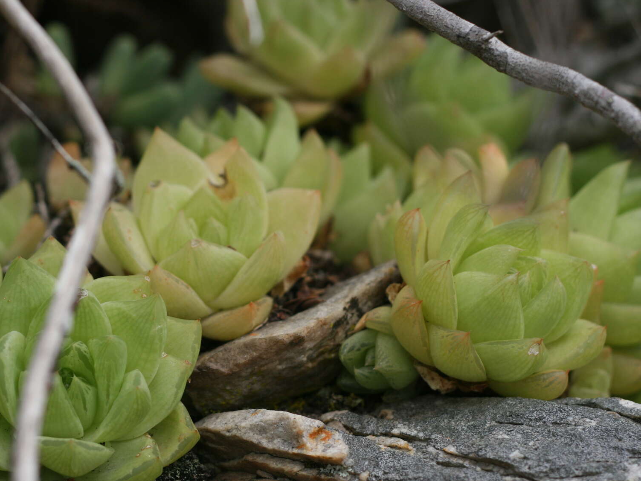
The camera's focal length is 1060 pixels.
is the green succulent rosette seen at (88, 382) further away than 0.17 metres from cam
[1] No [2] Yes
2
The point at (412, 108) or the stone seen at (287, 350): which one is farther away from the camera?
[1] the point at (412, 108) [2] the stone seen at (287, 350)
1
